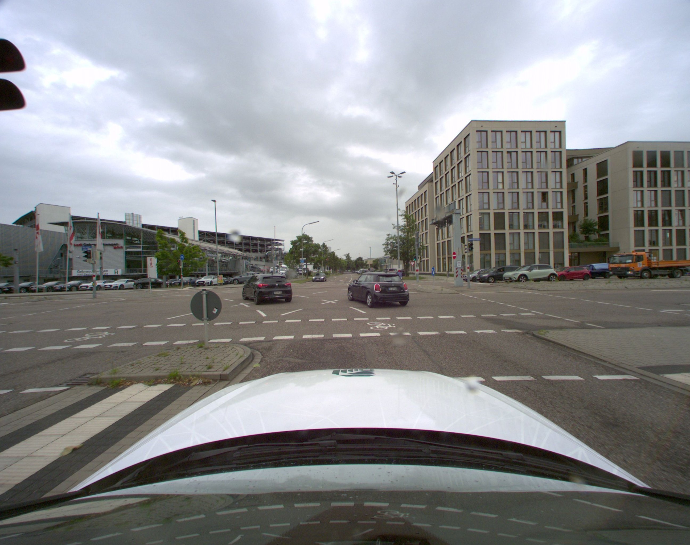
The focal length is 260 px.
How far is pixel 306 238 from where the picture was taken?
1724 inches

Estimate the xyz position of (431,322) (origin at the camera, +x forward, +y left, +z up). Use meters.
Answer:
(7.41, -2.35, -1.46)

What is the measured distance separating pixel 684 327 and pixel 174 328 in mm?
13191

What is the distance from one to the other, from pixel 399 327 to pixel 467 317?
2.65m

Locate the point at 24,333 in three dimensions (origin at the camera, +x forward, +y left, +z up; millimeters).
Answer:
(7225, 9101, -1714)

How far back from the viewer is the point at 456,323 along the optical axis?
7274 mm

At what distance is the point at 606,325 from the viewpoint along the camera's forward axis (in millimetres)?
6728

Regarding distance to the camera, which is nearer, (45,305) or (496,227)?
(45,305)

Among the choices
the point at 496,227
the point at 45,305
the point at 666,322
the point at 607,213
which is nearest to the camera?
the point at 666,322

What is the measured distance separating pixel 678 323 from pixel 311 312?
1045 centimetres

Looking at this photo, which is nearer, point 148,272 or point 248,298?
point 248,298

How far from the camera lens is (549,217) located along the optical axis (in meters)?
45.1

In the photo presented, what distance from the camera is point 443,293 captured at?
588 inches

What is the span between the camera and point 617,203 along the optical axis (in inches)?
1895

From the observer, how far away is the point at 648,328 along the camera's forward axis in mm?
6283

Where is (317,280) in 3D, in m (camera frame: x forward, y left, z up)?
(38.89, 4.85, -1.35)

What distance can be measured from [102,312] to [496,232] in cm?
4983

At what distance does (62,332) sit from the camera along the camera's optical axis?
23.3ft

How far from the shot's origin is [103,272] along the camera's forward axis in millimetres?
45669

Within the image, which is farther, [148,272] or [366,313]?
[148,272]

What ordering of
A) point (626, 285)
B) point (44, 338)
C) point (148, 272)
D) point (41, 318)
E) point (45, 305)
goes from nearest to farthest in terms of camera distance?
point (44, 338) < point (41, 318) < point (45, 305) < point (626, 285) < point (148, 272)

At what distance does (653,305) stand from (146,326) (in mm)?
17633

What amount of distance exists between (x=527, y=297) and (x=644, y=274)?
24.0 meters
